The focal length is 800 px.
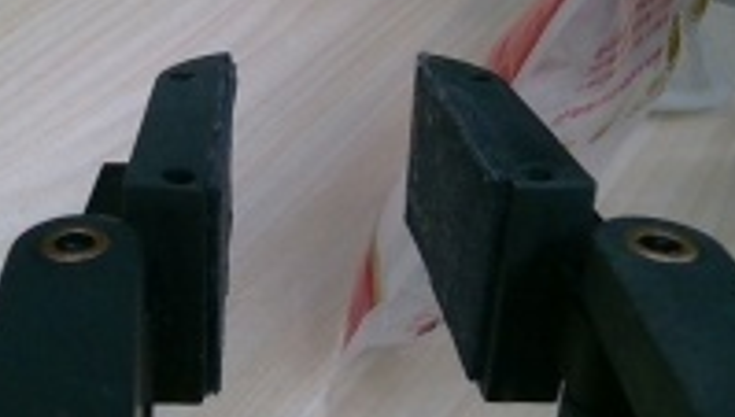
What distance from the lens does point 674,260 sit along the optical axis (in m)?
0.076

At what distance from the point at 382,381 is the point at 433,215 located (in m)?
0.167

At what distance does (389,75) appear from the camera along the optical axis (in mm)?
330

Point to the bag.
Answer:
[614, 31]

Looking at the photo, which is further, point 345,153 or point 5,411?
point 345,153

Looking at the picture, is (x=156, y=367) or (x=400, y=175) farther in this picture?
(x=400, y=175)

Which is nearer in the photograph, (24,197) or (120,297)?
(120,297)

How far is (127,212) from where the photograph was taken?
0.079 meters

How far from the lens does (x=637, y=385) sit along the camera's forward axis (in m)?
0.068

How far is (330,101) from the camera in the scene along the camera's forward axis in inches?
12.39

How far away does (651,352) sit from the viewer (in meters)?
0.066

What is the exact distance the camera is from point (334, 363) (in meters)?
0.260

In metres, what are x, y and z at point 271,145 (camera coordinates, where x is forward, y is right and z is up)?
(0.297, -0.036, 0.024)

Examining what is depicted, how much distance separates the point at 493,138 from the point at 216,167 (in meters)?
0.030

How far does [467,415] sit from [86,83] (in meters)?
0.177

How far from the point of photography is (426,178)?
0.105 meters

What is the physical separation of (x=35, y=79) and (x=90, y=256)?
0.239 metres

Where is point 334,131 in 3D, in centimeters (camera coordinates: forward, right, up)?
(30.8, -1.3, 3.0)
